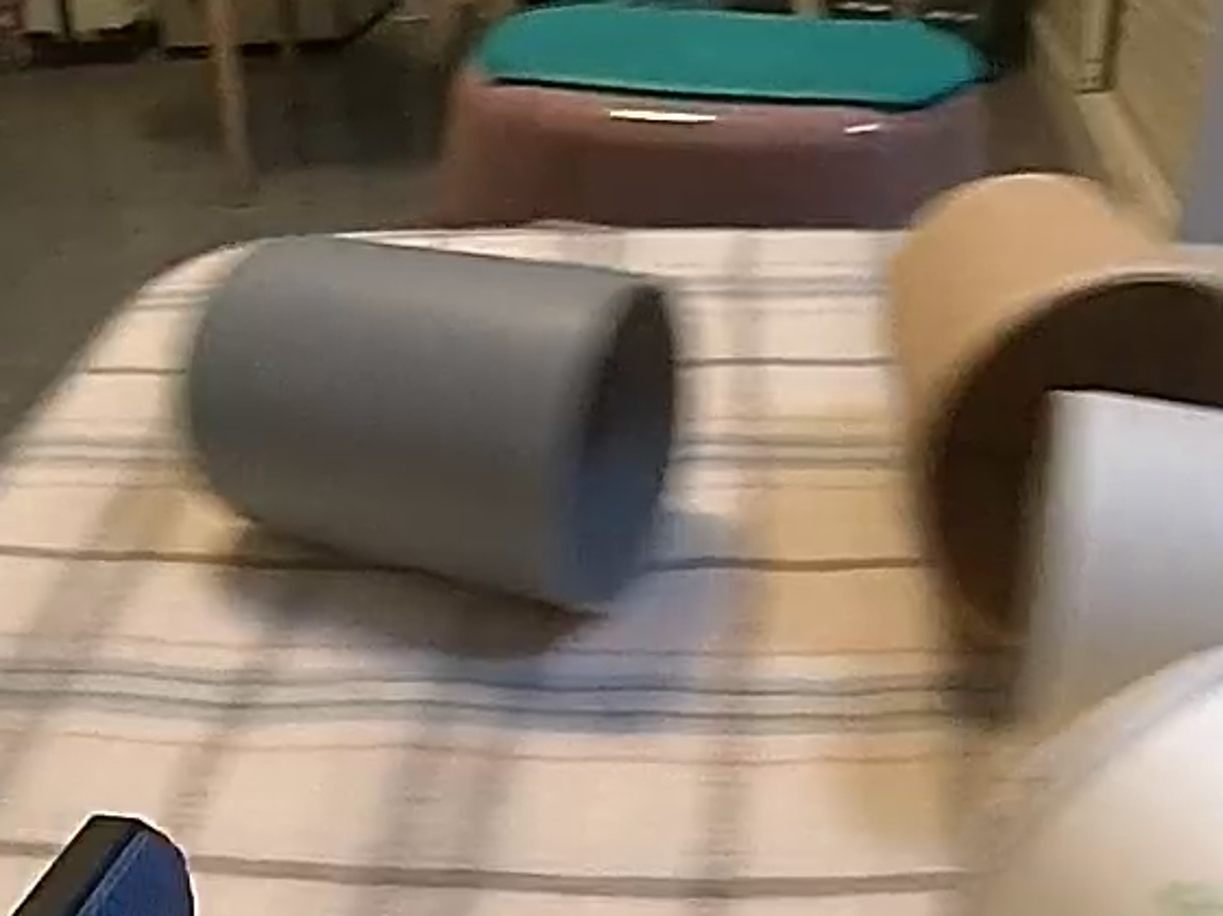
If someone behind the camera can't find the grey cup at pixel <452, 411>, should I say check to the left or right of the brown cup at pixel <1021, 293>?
left
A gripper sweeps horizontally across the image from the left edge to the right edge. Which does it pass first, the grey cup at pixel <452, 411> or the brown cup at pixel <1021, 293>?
the grey cup
